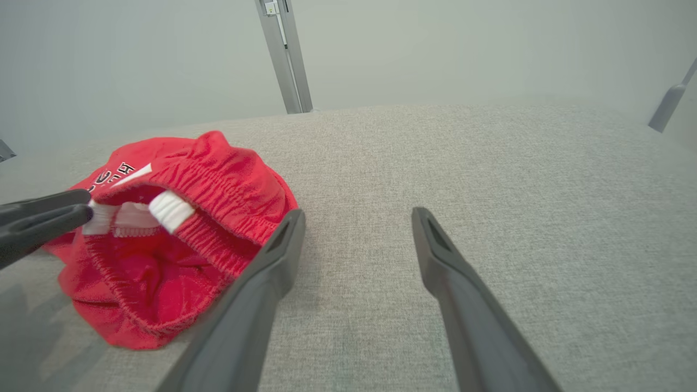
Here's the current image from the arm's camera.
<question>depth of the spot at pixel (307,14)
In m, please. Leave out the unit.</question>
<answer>0.59</answer>
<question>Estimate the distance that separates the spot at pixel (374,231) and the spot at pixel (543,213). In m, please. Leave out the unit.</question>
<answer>0.13</answer>
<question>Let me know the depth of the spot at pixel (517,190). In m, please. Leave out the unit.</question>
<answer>0.22</answer>
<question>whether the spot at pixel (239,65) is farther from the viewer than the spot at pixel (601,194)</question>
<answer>yep</answer>
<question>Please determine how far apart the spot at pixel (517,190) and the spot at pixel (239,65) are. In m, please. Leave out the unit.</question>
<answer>0.67</answer>
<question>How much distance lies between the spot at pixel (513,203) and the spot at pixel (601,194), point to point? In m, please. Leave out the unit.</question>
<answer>0.07</answer>
